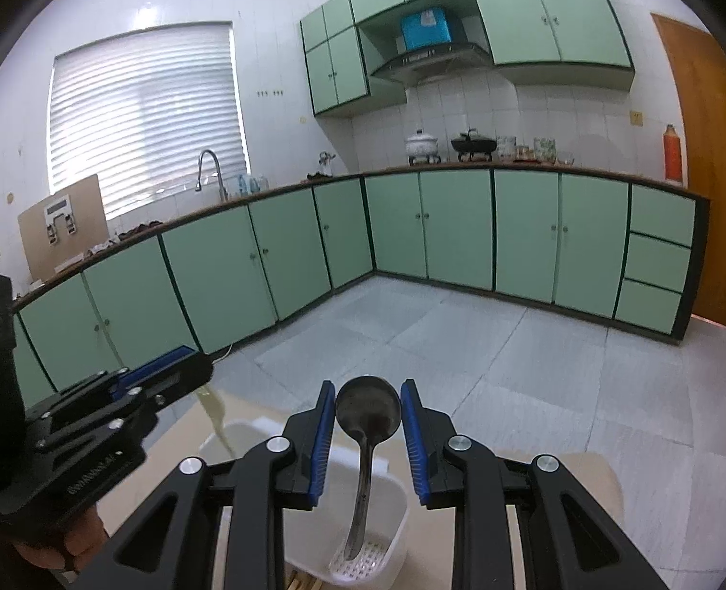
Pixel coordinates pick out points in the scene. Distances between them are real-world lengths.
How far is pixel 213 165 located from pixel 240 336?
119.7cm

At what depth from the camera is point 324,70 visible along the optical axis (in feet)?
6.20

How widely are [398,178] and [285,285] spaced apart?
977mm

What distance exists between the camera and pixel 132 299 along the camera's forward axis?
1090 mm

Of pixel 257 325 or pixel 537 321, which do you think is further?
pixel 257 325

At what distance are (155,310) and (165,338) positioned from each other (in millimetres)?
158

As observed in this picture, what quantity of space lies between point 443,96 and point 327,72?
933mm

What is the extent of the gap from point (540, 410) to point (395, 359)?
66.2cm

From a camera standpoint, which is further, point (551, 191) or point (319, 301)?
point (319, 301)

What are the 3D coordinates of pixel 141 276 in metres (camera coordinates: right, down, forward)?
(-1.050, -0.104, 1.111)

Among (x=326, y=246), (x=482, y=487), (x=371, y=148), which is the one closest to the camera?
(x=482, y=487)

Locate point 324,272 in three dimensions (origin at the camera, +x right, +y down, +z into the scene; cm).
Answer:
(-25.2, -14.4, 190.5)

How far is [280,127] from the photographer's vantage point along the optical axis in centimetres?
201.0

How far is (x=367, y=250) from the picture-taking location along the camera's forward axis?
2187 mm

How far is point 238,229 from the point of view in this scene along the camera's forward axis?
1414 millimetres

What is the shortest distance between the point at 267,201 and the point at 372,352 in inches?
38.55

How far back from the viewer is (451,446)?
73 mm

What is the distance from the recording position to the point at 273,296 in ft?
5.36

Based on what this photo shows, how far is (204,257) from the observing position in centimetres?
132.0

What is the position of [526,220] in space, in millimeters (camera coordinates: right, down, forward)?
(839, -399, 1326)

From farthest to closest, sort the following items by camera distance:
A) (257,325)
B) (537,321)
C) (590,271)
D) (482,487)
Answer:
(257,325) → (537,321) → (590,271) → (482,487)

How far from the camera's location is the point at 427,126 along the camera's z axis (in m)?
2.02

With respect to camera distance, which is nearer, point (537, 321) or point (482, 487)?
point (482, 487)
